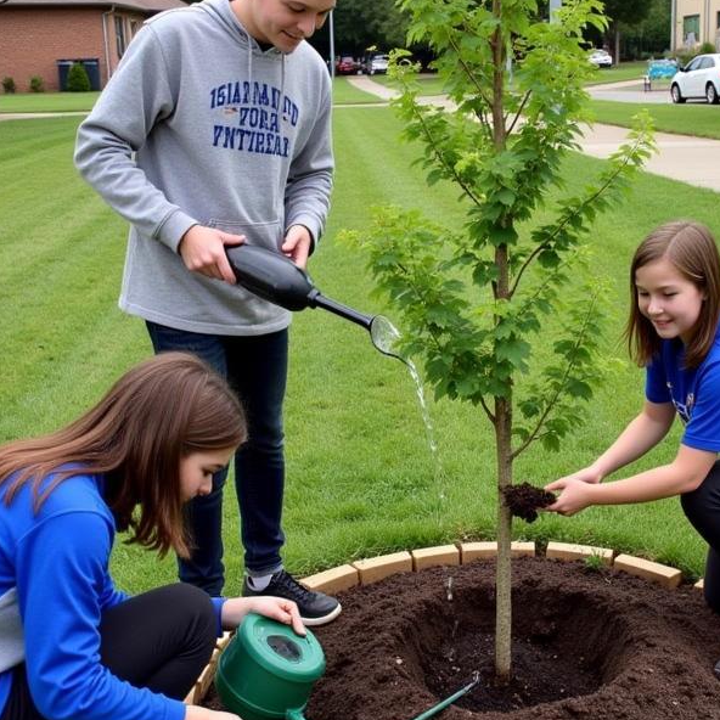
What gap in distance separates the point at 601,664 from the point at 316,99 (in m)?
1.92

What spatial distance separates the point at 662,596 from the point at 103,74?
169ft

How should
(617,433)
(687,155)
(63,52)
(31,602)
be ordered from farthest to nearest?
(63,52) → (687,155) → (617,433) → (31,602)

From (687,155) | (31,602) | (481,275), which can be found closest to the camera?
(31,602)

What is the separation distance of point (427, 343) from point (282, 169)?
725 mm

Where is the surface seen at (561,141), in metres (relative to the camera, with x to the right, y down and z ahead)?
(0.51, -0.56, 2.77)

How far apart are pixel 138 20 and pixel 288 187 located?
55.9 m

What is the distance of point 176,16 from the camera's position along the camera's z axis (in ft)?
9.64

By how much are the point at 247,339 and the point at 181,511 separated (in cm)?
80

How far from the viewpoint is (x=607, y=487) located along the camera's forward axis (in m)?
2.94

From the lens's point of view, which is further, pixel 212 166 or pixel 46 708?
pixel 212 166

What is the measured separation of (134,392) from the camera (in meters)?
2.42

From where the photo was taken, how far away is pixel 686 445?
3049 mm

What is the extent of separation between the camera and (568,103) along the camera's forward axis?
2708 millimetres

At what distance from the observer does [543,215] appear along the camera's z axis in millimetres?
9530

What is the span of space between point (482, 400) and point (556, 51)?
0.93 metres

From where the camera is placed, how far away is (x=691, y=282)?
9.67 ft

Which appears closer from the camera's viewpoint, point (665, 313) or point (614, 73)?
point (665, 313)

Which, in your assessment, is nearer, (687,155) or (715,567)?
(715,567)

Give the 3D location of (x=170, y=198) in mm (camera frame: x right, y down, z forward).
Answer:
(-510, -439, 3048)

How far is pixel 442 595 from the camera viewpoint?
139 inches

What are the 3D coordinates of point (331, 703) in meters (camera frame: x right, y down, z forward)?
(-0.07, 0.93, 3.03)

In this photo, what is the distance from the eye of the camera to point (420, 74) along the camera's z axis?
2928mm
